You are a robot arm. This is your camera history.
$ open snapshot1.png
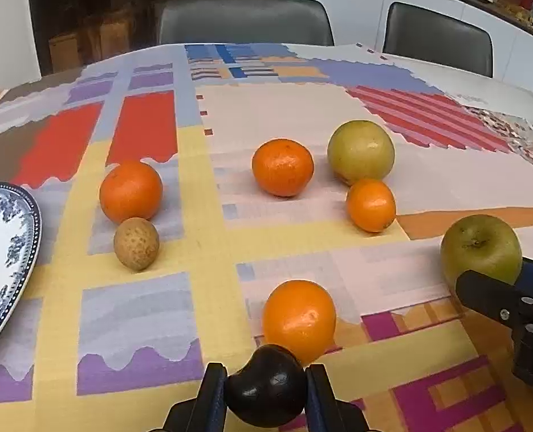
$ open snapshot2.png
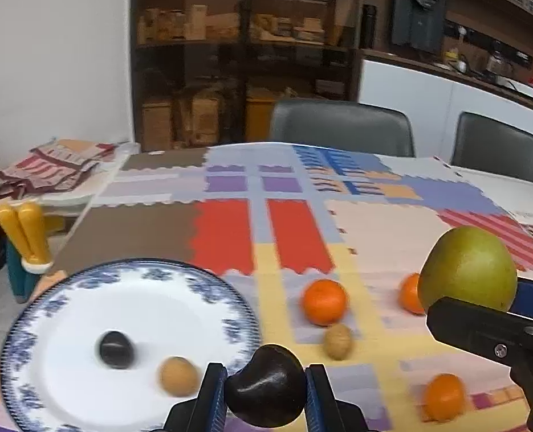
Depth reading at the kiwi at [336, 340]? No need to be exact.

10 inches

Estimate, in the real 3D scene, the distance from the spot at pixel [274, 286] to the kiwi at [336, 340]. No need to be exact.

4 inches

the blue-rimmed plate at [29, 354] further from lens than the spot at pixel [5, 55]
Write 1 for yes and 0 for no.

0

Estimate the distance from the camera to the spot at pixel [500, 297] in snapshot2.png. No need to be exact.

5 inches

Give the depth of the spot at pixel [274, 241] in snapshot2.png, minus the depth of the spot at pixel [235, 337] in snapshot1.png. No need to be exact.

10 inches

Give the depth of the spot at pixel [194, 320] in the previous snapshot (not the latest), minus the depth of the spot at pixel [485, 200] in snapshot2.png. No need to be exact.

-18 inches

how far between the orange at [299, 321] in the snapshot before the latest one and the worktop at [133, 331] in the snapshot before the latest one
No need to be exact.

3 inches

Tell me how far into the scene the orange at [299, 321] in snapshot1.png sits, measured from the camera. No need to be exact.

5 inches

